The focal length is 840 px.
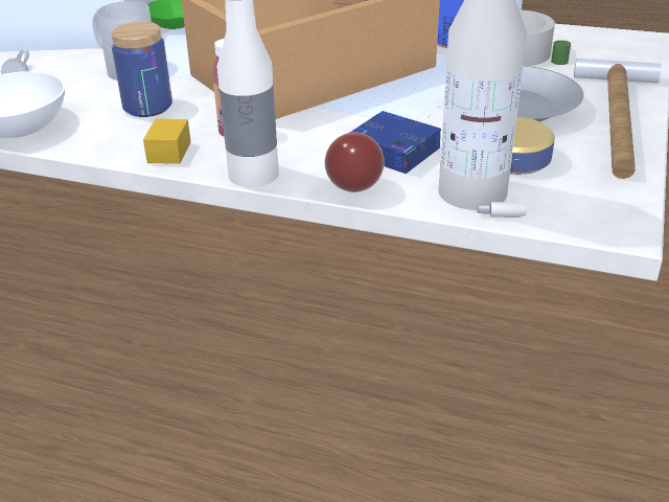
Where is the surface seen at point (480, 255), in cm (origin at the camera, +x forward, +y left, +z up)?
(224.2, -38.5, -1.2)

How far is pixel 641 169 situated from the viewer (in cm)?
98.2

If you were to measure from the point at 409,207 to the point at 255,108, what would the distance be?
0.200 m

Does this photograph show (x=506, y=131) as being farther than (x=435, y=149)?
No

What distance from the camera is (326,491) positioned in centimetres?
162.2

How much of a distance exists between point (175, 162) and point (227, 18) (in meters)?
0.213

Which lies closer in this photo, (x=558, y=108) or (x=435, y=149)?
(x=435, y=149)

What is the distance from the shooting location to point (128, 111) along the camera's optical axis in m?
1.119

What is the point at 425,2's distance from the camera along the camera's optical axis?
1.164m

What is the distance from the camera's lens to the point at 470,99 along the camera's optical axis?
848mm

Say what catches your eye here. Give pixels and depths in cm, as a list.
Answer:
- ball [354,162]: 91.0 cm
- plug [503,209]: 89.7 cm
- cylinder [560,52]: 121.8 cm
- box [401,139]: 99.5 cm

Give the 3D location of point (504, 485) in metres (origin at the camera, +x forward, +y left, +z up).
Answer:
(1.629, -0.326, -0.451)

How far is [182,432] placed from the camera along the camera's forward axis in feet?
5.731

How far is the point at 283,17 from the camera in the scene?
1.263 metres

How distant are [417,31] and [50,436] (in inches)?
45.04

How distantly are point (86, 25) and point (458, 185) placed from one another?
0.716 meters

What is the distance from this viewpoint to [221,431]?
1.748 meters
